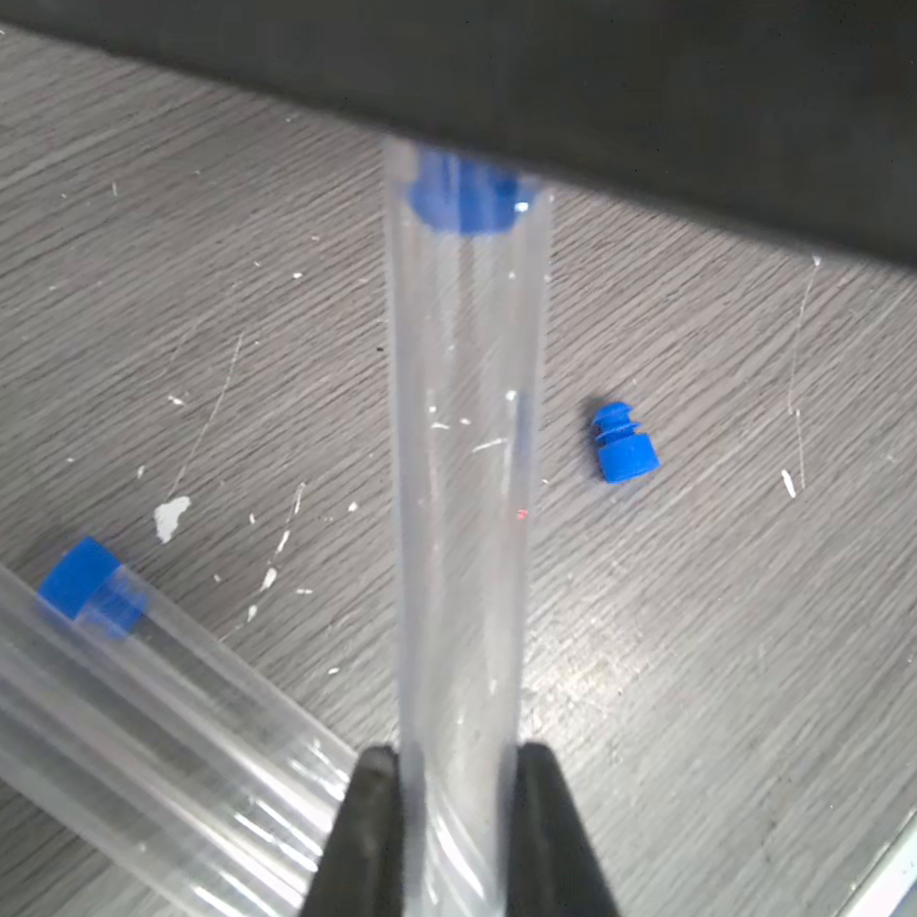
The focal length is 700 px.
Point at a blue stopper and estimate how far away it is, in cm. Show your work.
Pixel: (629, 456)
Opposite edges: (609, 404), (634, 478)
Size in the image = sqrt((634 - 609)^2 + (478 - 404)^2) = 78 px
True size ≈ 2.1 cm
Depth = focal length * true size / size in the image = 700 * 2.1 / 78 = 18.8 cm
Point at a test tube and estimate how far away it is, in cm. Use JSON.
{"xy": [65, 752], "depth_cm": 15.7}
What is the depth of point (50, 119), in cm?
18.4
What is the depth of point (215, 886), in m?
0.161
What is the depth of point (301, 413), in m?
0.188
